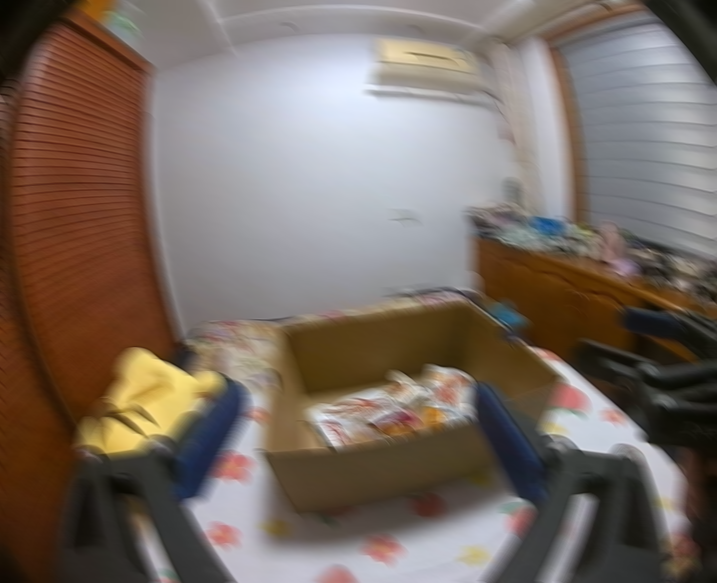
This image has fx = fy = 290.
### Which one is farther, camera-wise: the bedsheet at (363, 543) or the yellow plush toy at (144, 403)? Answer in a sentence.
Between the bedsheet at (363, 543) and the yellow plush toy at (144, 403), the object deeper in the scene is the yellow plush toy.

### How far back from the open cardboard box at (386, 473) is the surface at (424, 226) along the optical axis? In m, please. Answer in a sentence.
Relative to the open cardboard box at (386, 473), the surface at (424, 226) is further back by 1.92 m.

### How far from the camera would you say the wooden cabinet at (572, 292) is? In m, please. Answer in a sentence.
Relative to the camera, the wooden cabinet at (572, 292) sits at a depth of 1.22 m.

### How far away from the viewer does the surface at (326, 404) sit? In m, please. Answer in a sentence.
From the viewpoint of this photo, the surface at (326, 404) is 0.42 m away.

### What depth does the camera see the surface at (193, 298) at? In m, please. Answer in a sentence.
From where the picture was taken, the surface at (193, 298) is about 1.97 m away.

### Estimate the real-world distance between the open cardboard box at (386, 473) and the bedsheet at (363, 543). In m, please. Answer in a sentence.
The 3D distance between the open cardboard box at (386, 473) and the bedsheet at (363, 543) comes to 0.09 m.

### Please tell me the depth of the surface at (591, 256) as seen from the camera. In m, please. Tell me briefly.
The camera depth at the surface at (591, 256) is 1.28 m.

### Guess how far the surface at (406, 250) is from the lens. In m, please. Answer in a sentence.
Relative to the camera, the surface at (406, 250) sits at a depth of 2.18 m.

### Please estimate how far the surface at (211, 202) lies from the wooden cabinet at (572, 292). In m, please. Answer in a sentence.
distance from the surface at (211, 202) to the wooden cabinet at (572, 292) is roughly 2.36 m

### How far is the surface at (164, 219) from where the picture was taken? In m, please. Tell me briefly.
The surface at (164, 219) sits 1.75 m from the camera.

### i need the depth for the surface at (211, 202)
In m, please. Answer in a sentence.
The distance between the lens and the surface at (211, 202) is 1.80 m.

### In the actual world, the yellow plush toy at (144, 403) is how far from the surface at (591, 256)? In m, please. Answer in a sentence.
From the yellow plush toy at (144, 403) to the surface at (591, 256) it is 2.10 m.

